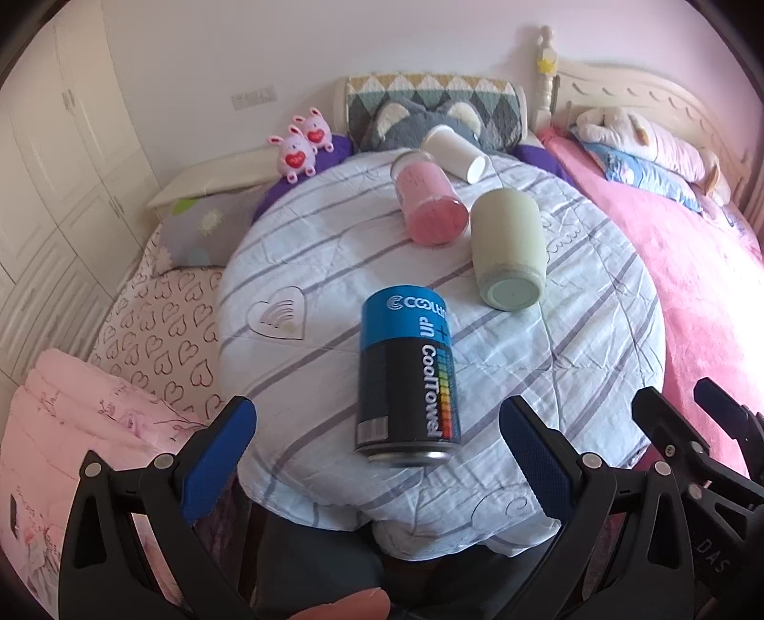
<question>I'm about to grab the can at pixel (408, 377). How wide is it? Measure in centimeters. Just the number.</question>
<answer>5.9</answer>
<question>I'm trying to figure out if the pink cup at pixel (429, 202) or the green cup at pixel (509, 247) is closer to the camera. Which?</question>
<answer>green cup</answer>
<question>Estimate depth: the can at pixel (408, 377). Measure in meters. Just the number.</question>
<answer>0.160</answer>
